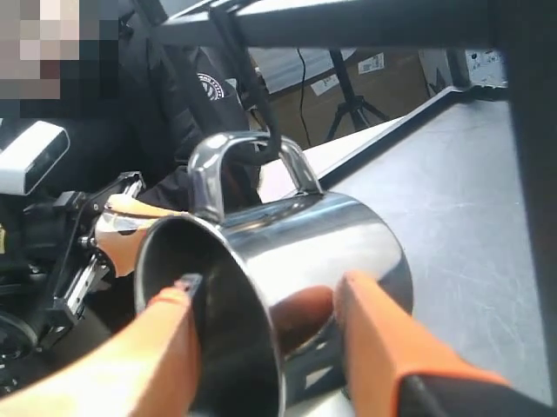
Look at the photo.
Operator: my fingertips and the shiny handle seen at (205, 161), less than 92 millimetres apart?
Robot: Yes
